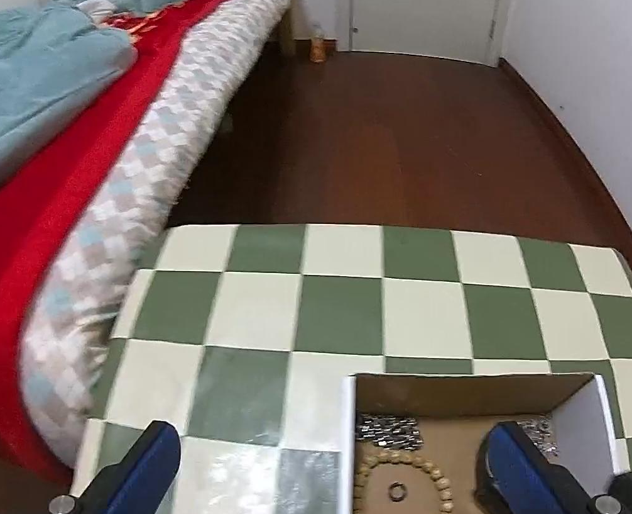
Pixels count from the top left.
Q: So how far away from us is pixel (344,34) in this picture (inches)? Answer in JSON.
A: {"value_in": 74.2}
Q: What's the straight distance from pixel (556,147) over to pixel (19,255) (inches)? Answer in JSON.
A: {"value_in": 68.1}
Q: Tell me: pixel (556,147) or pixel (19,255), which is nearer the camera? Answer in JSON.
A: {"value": "pixel (19,255)"}
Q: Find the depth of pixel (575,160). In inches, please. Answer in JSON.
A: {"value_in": 48.2}
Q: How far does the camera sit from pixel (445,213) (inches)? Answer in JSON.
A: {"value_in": 41.5}
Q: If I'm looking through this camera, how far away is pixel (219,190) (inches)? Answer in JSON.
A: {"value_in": 45.0}
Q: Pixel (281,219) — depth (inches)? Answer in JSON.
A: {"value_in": 41.2}
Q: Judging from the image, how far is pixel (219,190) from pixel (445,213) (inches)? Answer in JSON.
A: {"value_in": 26.3}
